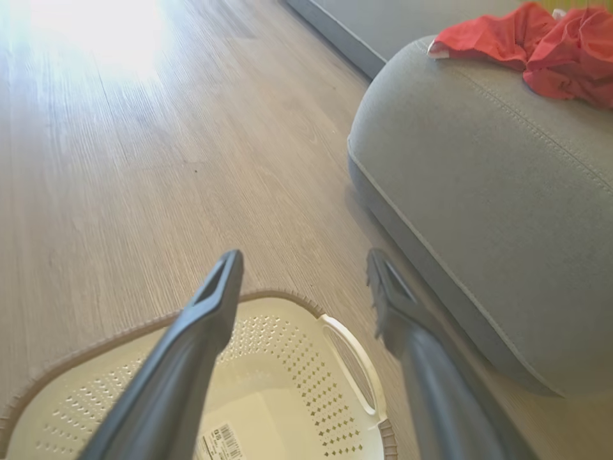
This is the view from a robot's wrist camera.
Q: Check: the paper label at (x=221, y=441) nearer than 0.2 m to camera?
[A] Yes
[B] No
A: B
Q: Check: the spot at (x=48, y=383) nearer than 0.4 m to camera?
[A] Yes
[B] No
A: A
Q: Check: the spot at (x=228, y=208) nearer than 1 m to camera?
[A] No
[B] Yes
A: B
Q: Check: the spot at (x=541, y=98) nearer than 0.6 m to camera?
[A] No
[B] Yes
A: B
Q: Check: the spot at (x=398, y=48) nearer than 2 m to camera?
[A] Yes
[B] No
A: A
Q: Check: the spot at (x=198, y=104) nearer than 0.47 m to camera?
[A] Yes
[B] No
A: B
